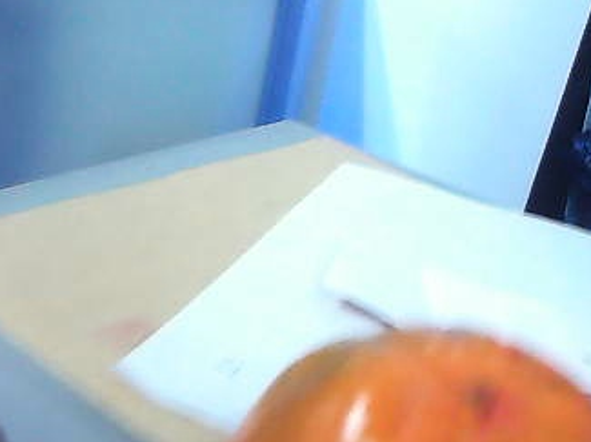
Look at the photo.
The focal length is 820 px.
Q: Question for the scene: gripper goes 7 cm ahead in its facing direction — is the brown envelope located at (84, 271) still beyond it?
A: Yes
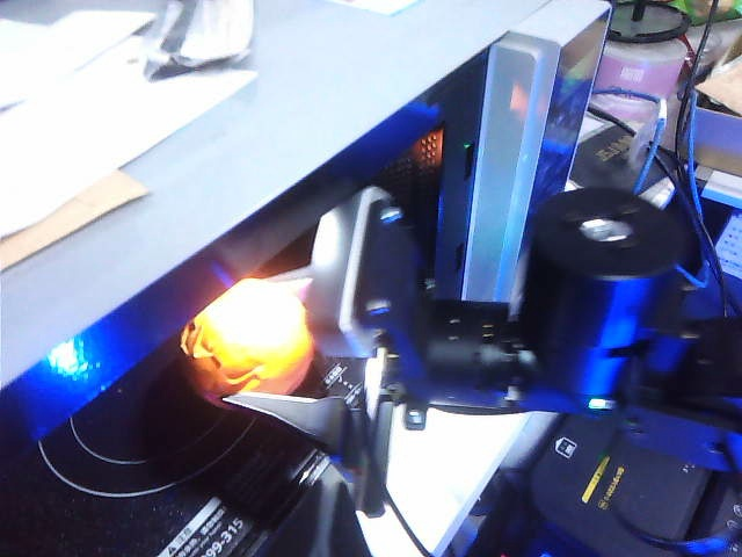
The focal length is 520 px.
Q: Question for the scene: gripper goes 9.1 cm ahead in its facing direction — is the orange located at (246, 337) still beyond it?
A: Yes
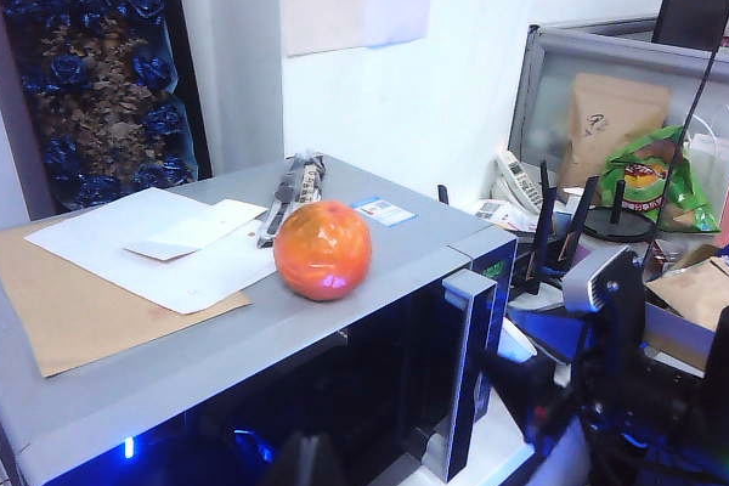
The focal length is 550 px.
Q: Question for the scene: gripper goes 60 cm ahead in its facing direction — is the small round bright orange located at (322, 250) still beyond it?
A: No
